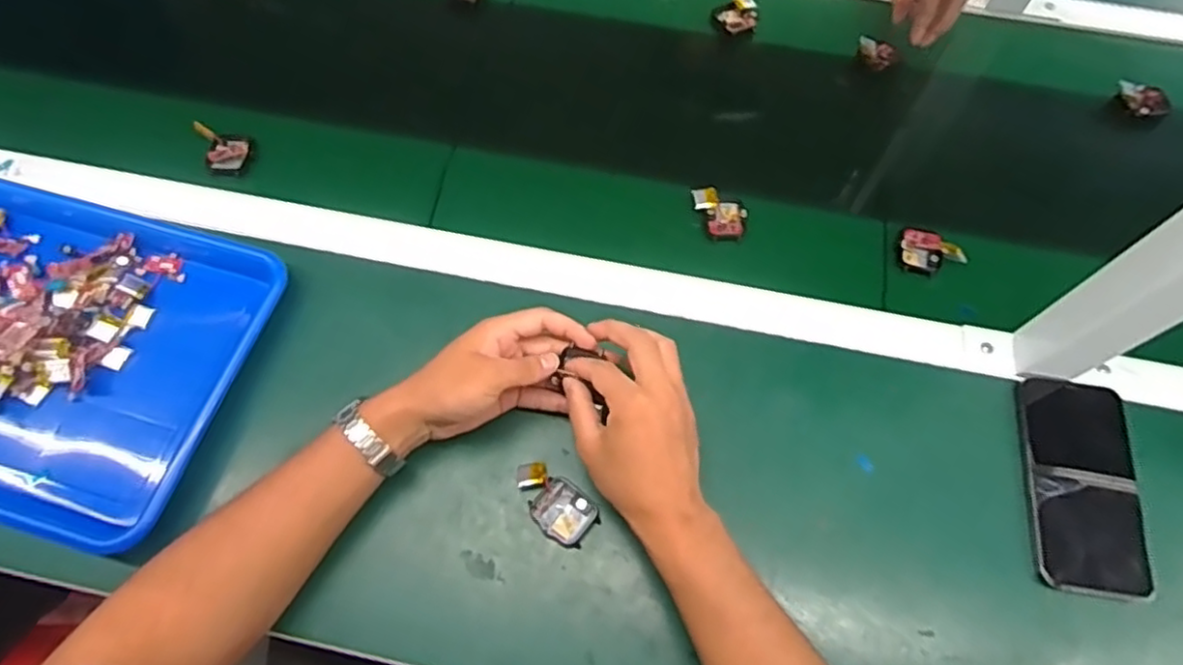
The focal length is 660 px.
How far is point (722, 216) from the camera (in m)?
0.59
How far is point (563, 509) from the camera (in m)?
0.48
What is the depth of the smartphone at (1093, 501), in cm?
49.9
